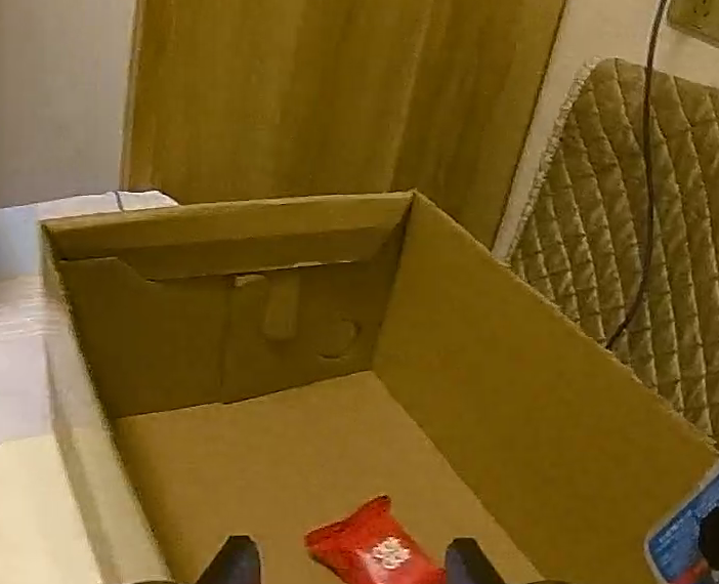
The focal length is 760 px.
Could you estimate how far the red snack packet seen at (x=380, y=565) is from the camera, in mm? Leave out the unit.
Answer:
342
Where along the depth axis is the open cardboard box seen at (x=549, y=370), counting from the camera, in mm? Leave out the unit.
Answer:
361
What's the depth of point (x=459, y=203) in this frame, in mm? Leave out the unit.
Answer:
938
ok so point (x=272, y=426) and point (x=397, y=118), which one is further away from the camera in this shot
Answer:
point (x=397, y=118)
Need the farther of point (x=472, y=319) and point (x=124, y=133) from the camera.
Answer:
point (x=124, y=133)
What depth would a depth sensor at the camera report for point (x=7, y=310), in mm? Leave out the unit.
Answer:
485
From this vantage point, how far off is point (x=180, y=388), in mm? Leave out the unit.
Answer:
426
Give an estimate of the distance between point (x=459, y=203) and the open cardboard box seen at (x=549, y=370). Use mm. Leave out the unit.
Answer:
597
